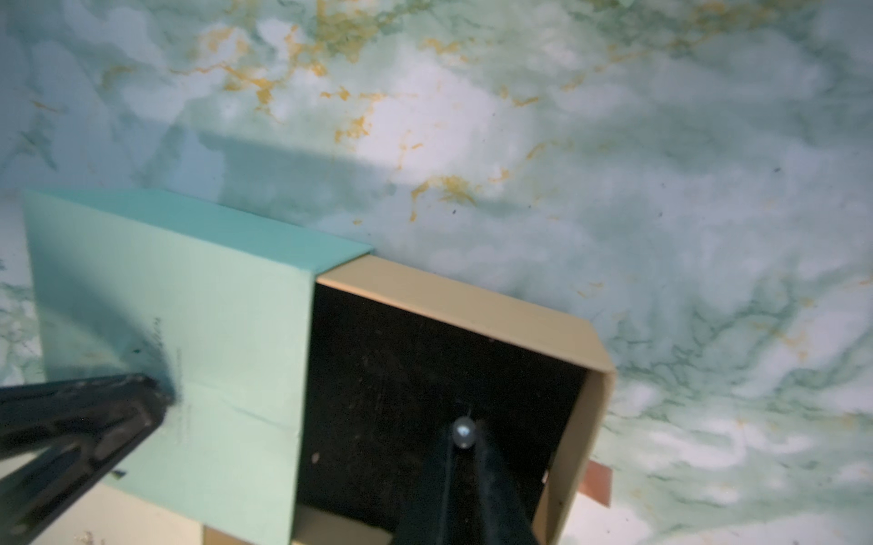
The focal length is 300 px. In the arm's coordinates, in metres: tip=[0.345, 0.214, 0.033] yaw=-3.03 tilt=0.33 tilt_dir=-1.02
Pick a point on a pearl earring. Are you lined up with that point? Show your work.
Pearl earring: at (463, 430)
Going straight down, the gripper lands at: (455, 440)
Gap right in the picture ≈ 0.003 m
Gap up in the picture ≈ 0.008 m
Picture right, in the arm's axes = (cos(yaw), sin(yaw)) = (cos(-3.03), sin(-3.03)) = (-0.994, -0.111)
Picture up, in the arm's axes = (-sin(yaw), cos(yaw)) = (0.111, -0.994)
Move = gap right × picture right + gap up × picture up = 0.003 × (-0.994, -0.111) + 0.008 × (0.111, -0.994) = (-0.002, -0.008) m
Target = tip + move = (0.345, 0.214) + (-0.002, -0.008) = (0.343, 0.206) m
Length of the move = √((-0.002)² + (-0.008)²) = 0.008 m
Lined up (within 0.02 m)? 0.008 < 0.02, so yes
